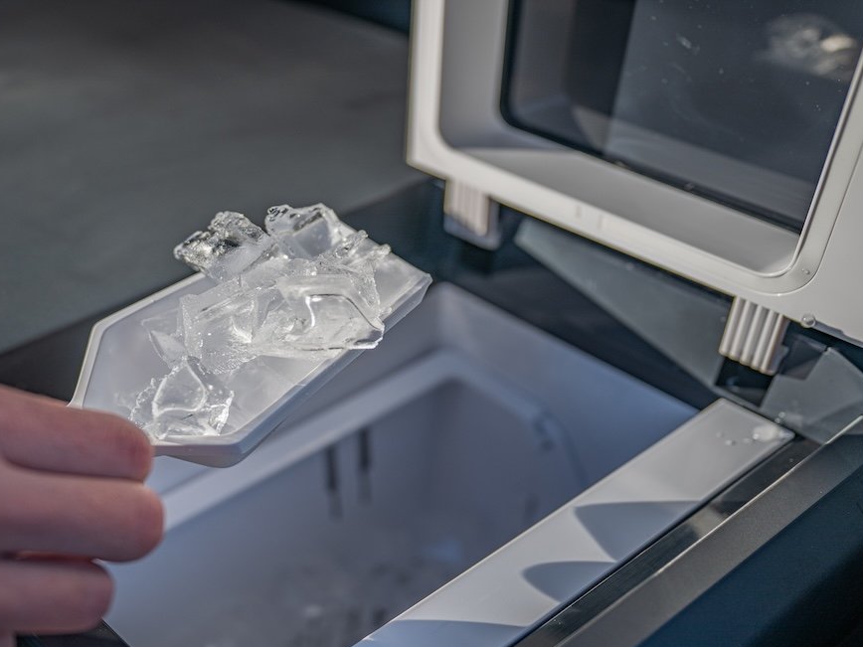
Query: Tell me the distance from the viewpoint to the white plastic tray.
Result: About 12.8 in
